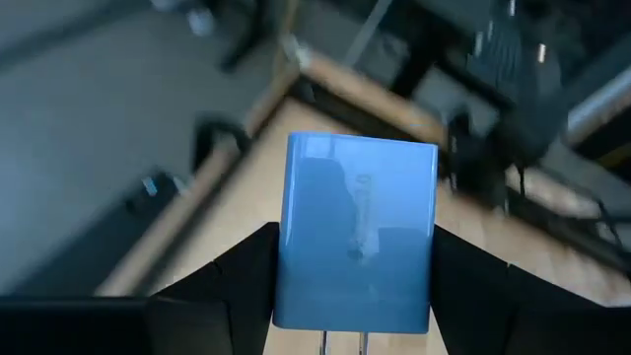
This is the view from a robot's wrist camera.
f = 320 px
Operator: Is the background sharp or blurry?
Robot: The background is blurry.
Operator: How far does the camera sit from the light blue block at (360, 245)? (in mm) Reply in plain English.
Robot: It's roughly 95 millimetres from the lens.
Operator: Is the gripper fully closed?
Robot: No, its jaws are apart, with a blue object between them.
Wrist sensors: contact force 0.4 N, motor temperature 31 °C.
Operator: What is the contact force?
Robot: The contact force is 0.4 N.
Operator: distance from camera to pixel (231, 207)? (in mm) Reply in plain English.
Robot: About 380 millimetres.
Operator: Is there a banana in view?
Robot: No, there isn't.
